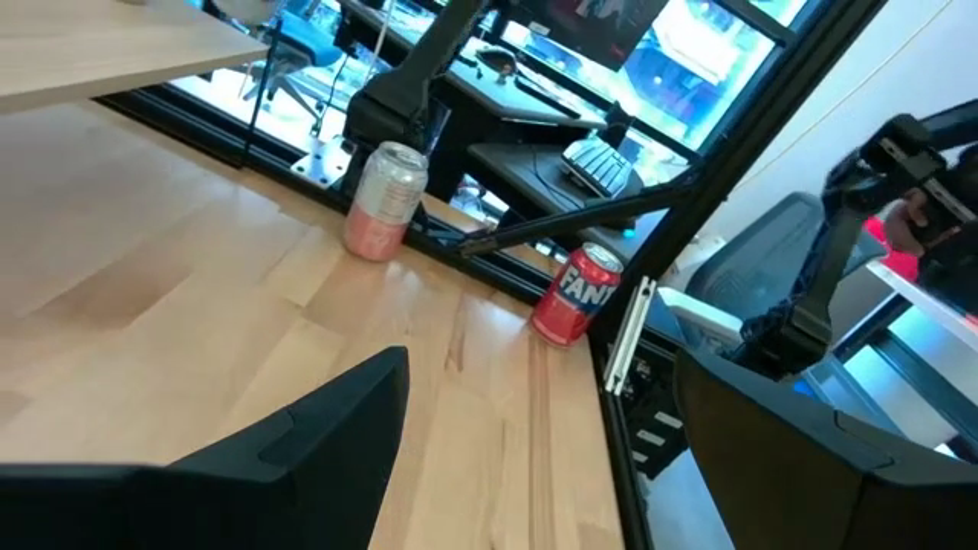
(1) Can you estimate how long the pink can @ (382, 199) is? Tell me briefly.
Solution: The estimate for the length of the pink can @ (382, 199) is 0.129 m.
(2) Can you estimate how long the red can @ (578, 295) is? Tell me briefly.
Solution: The estimate for the length of the red can @ (578, 295) is 0.128 m.
(3) What is the distance between the camera and the red can @ (578, 295)? Tell me briefly.
Solution: From the viewpoint of this photo, the red can @ (578, 295) is 0.562 m away.
(4) the red can @ (578, 295), width
Tell me briefly.
Solution: To grasp the red can @ (578, 295), the gripper must open about 0.060 m.
(5) how wide the pink can @ (382, 199) is? Tell me briefly.
Solution: The pink can @ (382, 199) has a width of 0.065 m.
(6) What distance is there between the pink can @ (382, 199) and the red can @ (578, 295)? Tell me briefly.
Solution: The real-world distance between the pink can @ (382, 199) and the red can @ (578, 295) is approximately 0.239 m.
(7) What depth would a depth sensor at the camera report for the pink can @ (382, 199)? Tell me briefly.
Solution: The distance between the lens and the pink can @ (382, 199) is 0.514 m.
